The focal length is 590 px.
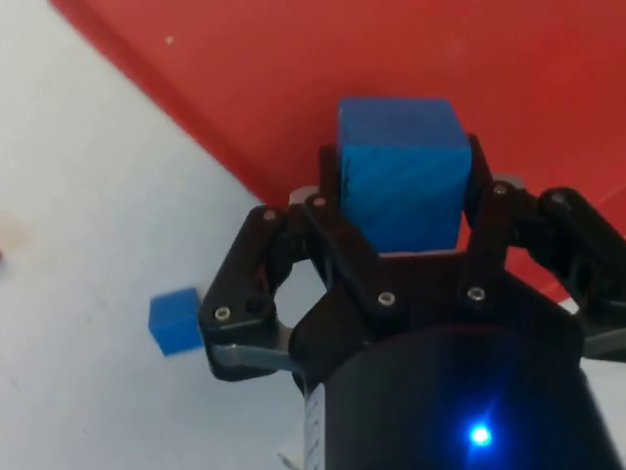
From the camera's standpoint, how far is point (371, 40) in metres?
0.317

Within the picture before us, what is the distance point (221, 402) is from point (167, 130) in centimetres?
23.8

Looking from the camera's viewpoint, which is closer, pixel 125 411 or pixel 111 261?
pixel 111 261

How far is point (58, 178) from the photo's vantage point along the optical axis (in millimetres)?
339

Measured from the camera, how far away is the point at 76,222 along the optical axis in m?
0.358

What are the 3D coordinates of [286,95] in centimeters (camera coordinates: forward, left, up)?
(32.8, 1.6, 8.3)

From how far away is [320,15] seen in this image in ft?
1.002

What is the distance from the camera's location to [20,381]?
42.8 centimetres

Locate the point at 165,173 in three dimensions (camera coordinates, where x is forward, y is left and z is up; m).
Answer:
(0.348, 0.087, 0.042)

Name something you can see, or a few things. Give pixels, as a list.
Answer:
- large blue block [399, 171]

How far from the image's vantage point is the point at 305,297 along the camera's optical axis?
42.4 centimetres

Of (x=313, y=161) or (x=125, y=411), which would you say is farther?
(x=125, y=411)

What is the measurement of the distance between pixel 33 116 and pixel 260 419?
0.298 metres

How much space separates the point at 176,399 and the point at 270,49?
0.283m

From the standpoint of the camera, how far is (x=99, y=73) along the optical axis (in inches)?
12.12

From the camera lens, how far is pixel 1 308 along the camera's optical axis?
38.7cm

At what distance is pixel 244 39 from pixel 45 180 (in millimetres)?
138
